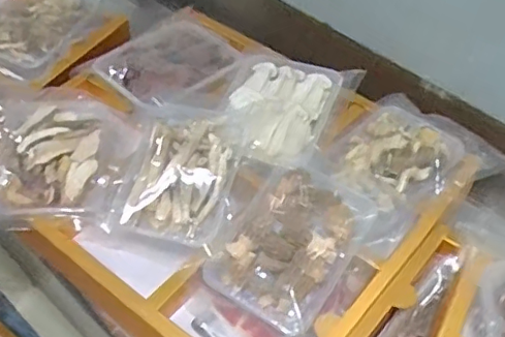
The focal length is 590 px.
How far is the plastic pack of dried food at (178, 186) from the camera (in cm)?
61.4
